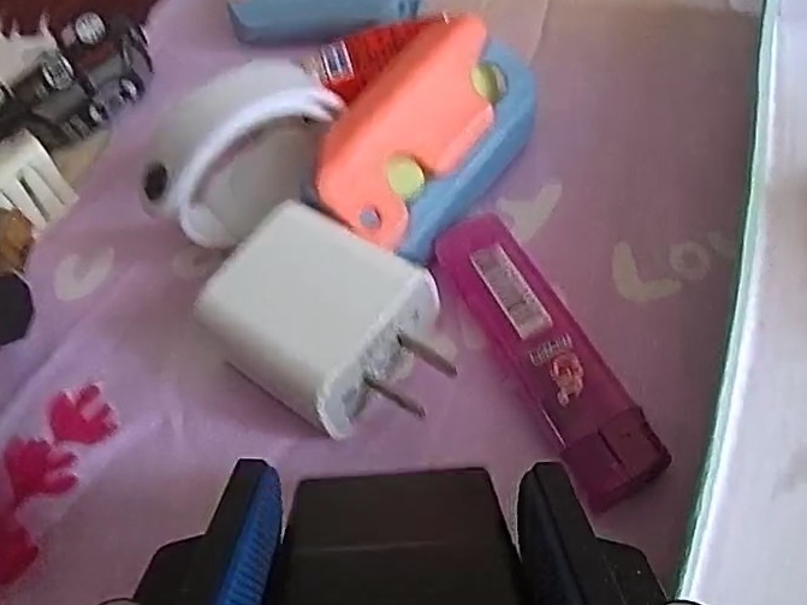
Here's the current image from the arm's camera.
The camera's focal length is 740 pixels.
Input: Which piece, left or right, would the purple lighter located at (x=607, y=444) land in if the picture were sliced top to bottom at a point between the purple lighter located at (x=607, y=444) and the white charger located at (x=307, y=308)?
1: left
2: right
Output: 2
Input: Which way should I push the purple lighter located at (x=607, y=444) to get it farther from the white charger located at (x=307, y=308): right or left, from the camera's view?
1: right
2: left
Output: 1
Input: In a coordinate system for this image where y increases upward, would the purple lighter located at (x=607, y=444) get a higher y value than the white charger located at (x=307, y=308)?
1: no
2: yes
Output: 1
